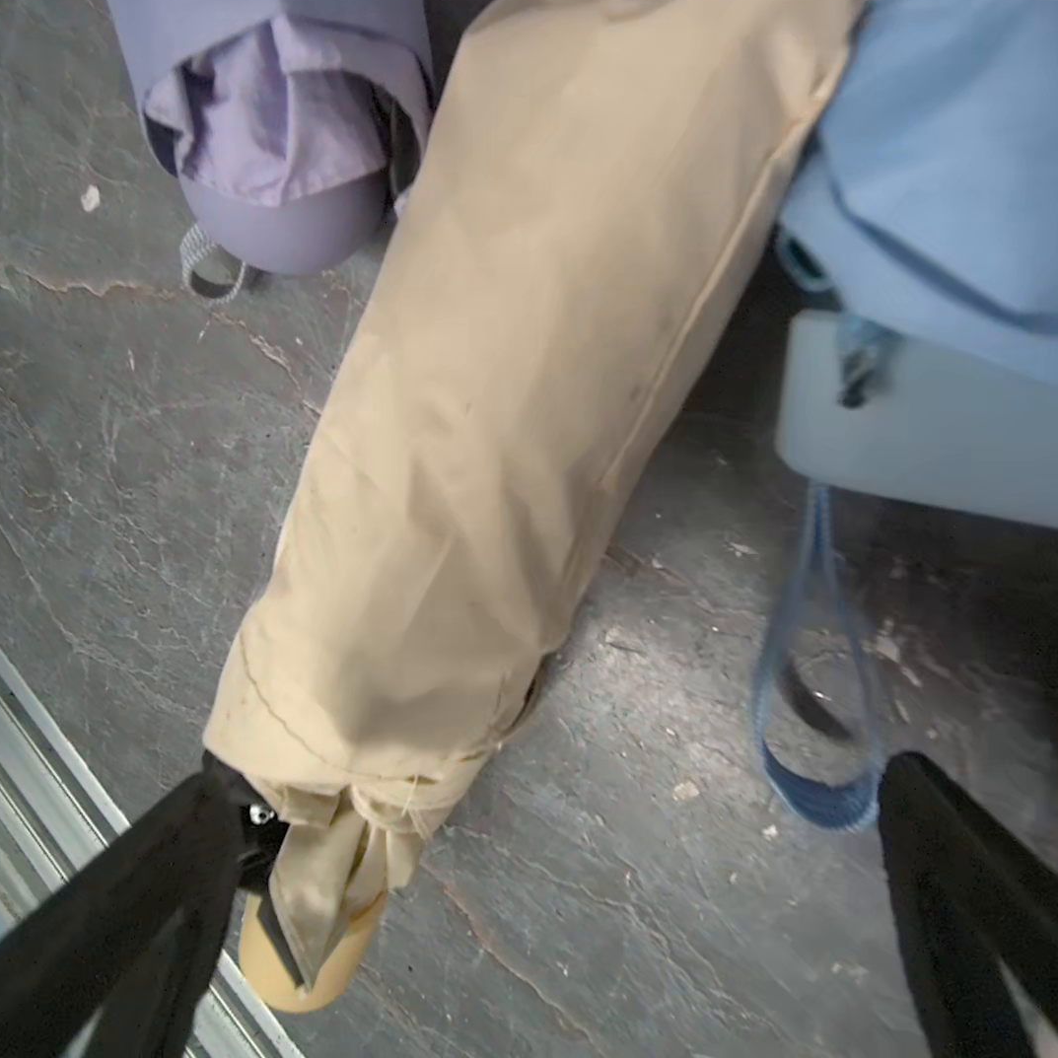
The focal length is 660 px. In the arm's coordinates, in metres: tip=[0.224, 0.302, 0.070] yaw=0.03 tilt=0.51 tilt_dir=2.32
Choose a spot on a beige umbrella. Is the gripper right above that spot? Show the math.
Beige umbrella: at (485, 388)
Going straight down, the gripper lands at: (643, 657)
Error right in the picture: about -0.013 m
Error up in the picture: about 0.058 m
Picture right, in the arm's axes = (cos(yaw), sin(yaw)) = (cos(0.03), sin(0.03)) = (1.000, 0.030)
Picture up, in the arm's axes = (-sin(yaw), cos(yaw)) = (-0.030, 1.000)
Move = error right * picture right + error up * picture up = -0.013 * (1.000, 0.030) + 0.058 * (-0.030, 1.000) = (-0.015, 0.058) m
Goal = tip + move = (0.224, 0.302) + (-0.015, 0.058) = (0.209, 0.360) m
Length of the move = sqrt((-0.015)^2 + 0.058^2) = 0.060 m
Lined up (within 0.02 m)? 0.060 >= 0.02, so no
